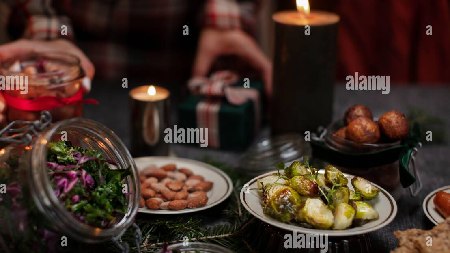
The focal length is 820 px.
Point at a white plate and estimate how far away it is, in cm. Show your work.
Pixel: (372, 225)
Endpoints: (242, 202), (395, 217)
Apparent size = sqrt((395 - 242)^2 + (217 - 202)^2) = 154 px
Real size ≈ 14.4 cm
Depth = focal length * real size / apparent size = 820 * 14.4 / 154 = 76.7 cm
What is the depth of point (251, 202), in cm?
78.4
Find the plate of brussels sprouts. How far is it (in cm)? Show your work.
Pixel: (318, 200)
Endpoints: (241, 192), (396, 210)
Apparent size = sqrt((396 - 241)^2 + (210 - 192)^2) = 156 px
Real size ≈ 14.6 cm
Depth = focal length * real size / apparent size = 820 * 14.6 / 156 = 76.7 cm
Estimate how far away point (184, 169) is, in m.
0.911
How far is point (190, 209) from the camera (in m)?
0.824
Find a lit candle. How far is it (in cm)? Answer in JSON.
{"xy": [303, 66], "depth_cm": 96.0}
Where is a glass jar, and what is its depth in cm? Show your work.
Pixel: (37, 196)
Endpoints: (2, 243), (111, 131)
Apparent size = sqrt((111 - 2)^2 + (243 - 131)^2) = 156 px
Real size ≈ 13.8 cm
Depth = focal length * real size / apparent size = 820 * 13.8 / 156 = 72.5 cm
